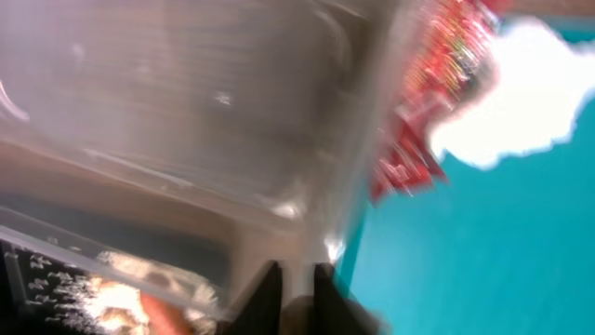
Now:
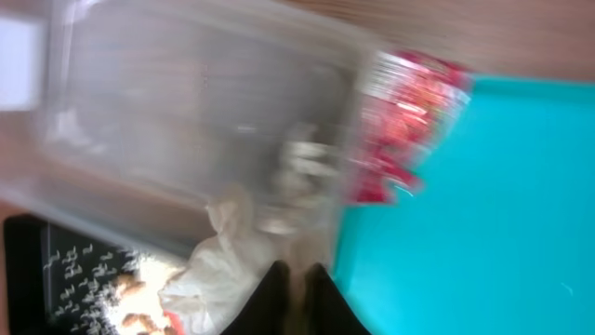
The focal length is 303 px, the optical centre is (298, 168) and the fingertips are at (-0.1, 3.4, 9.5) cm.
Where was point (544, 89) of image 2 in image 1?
out of view
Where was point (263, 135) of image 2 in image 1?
[249, 107]
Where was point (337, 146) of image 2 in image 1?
[344, 123]
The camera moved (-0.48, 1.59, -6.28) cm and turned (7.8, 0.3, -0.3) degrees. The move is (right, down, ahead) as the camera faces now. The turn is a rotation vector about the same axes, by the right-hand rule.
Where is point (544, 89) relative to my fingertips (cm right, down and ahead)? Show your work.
Same point in image 1: out of view, so can't triangulate
Depth ≈ 23.3 cm
Right of the camera ≈ 19.2 cm
Down from the camera ≈ -6.1 cm
Offset = (right, down, depth) - fingertips = (19.2, -6.1, 23.3) - (-0.1, 3.4, 9.5) = (19.3, -9.5, 13.8) cm
Between the fingers? no
